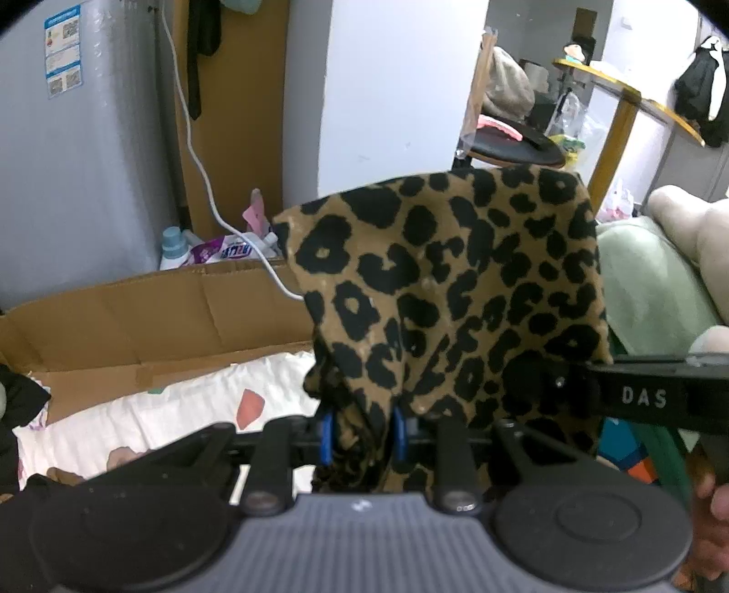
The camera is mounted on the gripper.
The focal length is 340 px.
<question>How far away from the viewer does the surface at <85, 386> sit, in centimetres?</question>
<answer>54.0 cm</answer>
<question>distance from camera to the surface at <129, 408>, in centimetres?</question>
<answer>51.8 cm</answer>
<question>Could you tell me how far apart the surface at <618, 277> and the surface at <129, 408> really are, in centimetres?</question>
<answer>85.4 cm</answer>
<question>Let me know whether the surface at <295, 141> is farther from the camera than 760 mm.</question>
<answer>nope</answer>
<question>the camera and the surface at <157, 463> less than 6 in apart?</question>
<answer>yep</answer>
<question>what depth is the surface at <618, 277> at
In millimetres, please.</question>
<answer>351 mm</answer>
